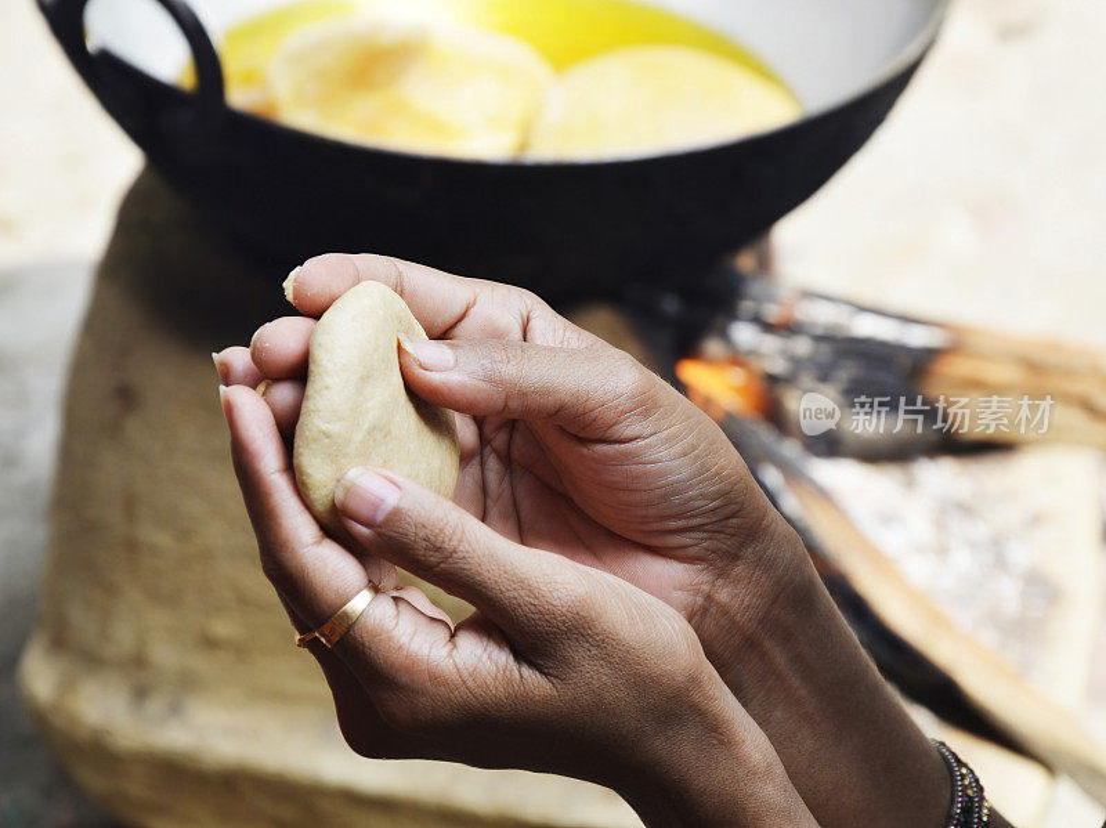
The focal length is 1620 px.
Input: Roughly how long would you say the gold ring is?
Output: 21 mm
Input: Actual length of the ball of dough, please.
Output: 54 mm
